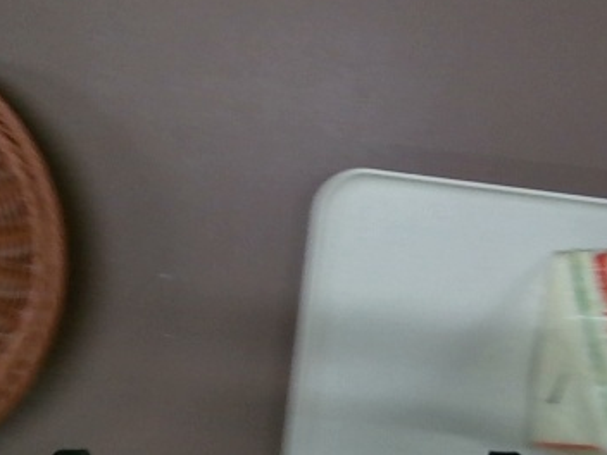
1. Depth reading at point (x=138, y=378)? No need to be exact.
approximately 19 in
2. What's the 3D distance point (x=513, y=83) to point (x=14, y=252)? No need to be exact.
approximately 14 in
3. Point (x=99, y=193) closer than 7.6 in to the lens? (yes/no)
no
